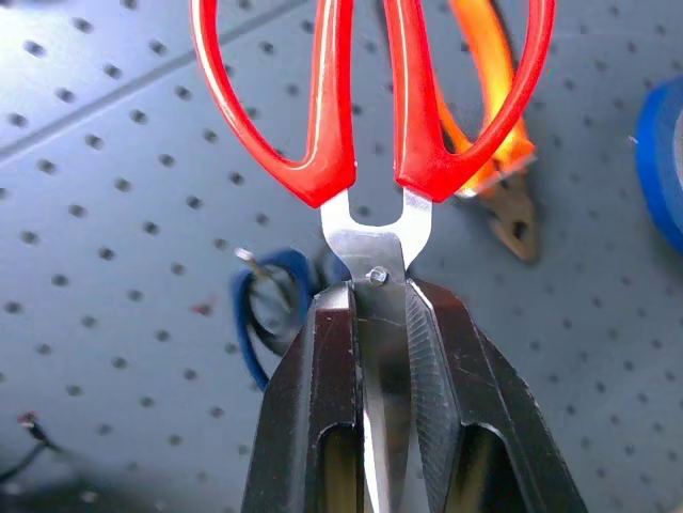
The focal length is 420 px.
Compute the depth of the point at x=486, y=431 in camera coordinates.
Looks like 6.0 centimetres.
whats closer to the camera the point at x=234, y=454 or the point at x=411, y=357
That's the point at x=411, y=357.
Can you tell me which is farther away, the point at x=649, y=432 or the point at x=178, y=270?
That's the point at x=649, y=432.
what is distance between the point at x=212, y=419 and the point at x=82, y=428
Roughly 6.9 centimetres in a straight line.
